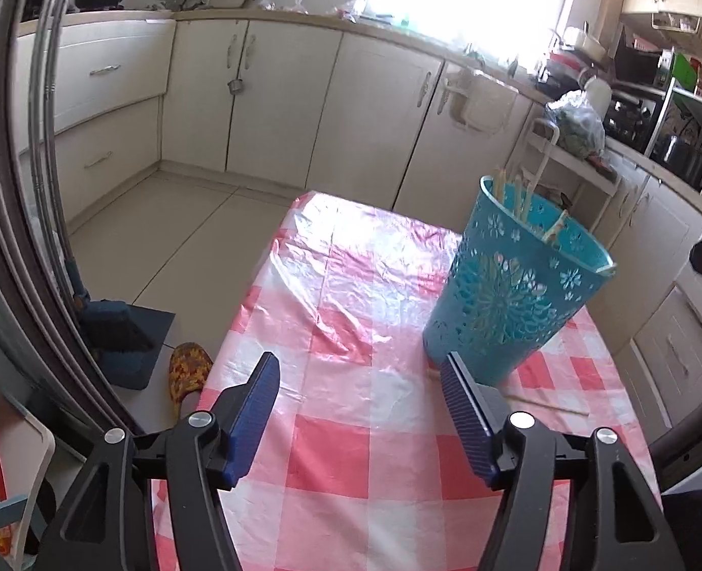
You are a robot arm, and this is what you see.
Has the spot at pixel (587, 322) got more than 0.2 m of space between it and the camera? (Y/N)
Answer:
Y
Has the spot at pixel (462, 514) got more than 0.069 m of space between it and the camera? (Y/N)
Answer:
Y
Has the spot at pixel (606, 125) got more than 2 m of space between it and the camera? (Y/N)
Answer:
N
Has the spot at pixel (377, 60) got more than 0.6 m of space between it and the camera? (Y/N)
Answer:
Y
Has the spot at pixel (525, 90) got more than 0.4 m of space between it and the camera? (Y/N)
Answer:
Y
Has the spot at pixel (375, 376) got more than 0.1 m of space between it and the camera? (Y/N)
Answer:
Y
